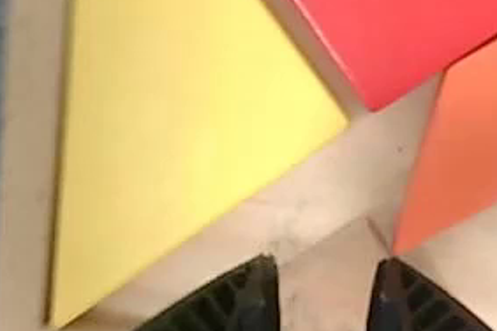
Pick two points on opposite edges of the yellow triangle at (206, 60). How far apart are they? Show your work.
Real size ≈ 4.2 cm
Edge pixels: (65, 51), (309, 67)
Size in the image = √((309 − 65)² + (67 − 51)²) = 245 px
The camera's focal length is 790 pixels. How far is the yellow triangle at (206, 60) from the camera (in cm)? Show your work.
Distance from the camera = focal length × real size / size in the image = 790 × 4.2 / 245 = 13.5 cm
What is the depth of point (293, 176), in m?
0.147
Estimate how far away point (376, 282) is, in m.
0.132
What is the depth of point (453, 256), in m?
0.149
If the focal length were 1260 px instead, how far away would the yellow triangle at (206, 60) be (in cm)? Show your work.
Distance from the camera = focal length × real size / size in the image = 1260 × 4.2 / 245 = 21.6 cm
